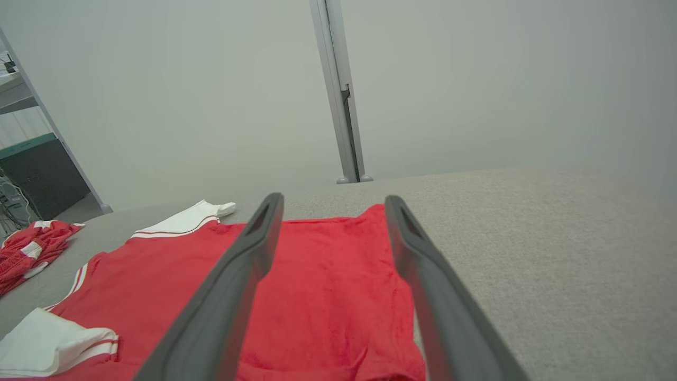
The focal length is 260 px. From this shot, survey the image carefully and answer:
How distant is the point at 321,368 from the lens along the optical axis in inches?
6.92

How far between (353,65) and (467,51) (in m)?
0.259

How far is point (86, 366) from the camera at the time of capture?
0.683 ft

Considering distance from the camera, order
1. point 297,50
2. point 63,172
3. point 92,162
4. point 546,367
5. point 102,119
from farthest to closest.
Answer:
point 63,172 → point 92,162 → point 102,119 → point 297,50 → point 546,367

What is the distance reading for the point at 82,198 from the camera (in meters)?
1.753

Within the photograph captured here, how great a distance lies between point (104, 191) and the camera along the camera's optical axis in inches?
37.63

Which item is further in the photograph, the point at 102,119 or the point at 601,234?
the point at 102,119

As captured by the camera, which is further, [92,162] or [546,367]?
[92,162]

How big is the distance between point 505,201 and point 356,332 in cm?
25.6

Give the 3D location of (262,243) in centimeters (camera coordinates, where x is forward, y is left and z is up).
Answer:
(8.1, 2.3, -1.8)

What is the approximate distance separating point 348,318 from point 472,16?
639 millimetres

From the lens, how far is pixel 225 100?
2.345ft

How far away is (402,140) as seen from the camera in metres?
0.686

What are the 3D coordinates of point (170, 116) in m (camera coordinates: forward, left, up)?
(0.765, 0.501, 0.214)

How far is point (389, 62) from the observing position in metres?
0.604

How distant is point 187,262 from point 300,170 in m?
0.492

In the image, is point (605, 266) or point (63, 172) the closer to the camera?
point (605, 266)

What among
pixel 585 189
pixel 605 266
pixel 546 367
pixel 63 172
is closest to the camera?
pixel 546 367

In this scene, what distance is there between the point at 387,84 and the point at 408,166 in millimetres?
226

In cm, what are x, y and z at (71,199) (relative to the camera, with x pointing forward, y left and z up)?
(168.2, 181.5, -8.7)

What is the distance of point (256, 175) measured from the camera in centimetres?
81.2

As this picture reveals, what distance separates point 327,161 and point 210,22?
45.7 cm

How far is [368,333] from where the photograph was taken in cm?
18.9
